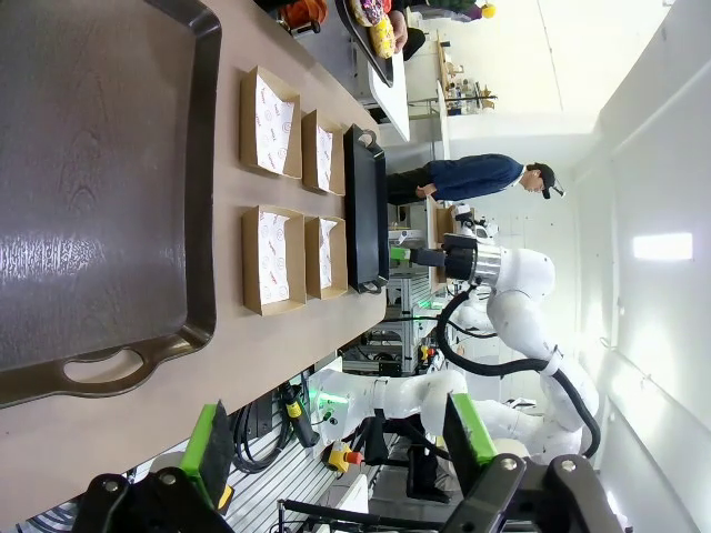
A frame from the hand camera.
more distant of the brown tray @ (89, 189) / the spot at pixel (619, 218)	The spot at pixel (619, 218).
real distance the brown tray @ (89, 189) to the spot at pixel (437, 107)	4.02 m.
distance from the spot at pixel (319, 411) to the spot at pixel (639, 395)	2.85 m.
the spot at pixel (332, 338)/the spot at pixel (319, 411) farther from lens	The spot at pixel (319, 411).
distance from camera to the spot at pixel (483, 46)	3.94 m.
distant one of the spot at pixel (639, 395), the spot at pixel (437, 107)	The spot at pixel (437, 107).
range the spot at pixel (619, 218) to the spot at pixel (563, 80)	1.71 m.
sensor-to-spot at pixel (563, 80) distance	3.63 m.
